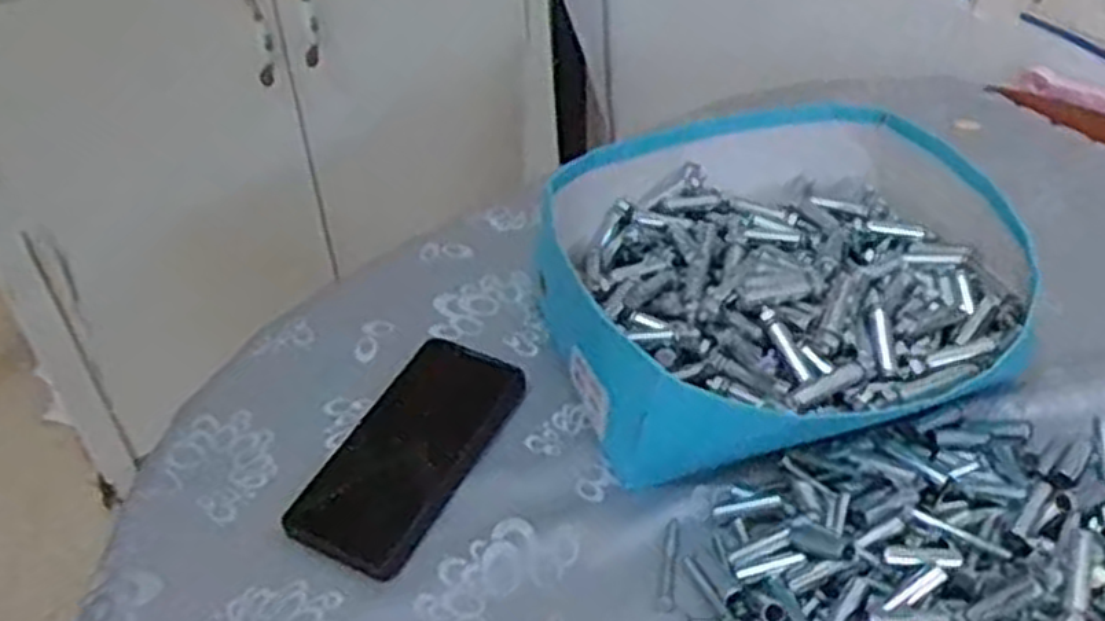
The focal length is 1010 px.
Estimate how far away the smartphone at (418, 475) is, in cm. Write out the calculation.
Edges: (479, 351), (331, 559)
Physical size parallel to the image plane ≈ 15.6 cm
Apparent size = sqrt((479 - 331)^2 + (559 - 351)^2) = 255 px
Distance = focal length * physical size / apparent size = 1010 * 15.6 / 255 = 61.8 cm
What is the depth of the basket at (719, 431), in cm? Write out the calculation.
Edges: (551, 337), (1015, 211)
Physical size parallel to the image plane ≈ 31.6 cm
Apparent size = sqrt((1015 - 551)^2 + (337 - 211)^2) = 481 px
Distance = focal length * physical size / apparent size = 1010 * 31.6 / 481 = 66.4 cm
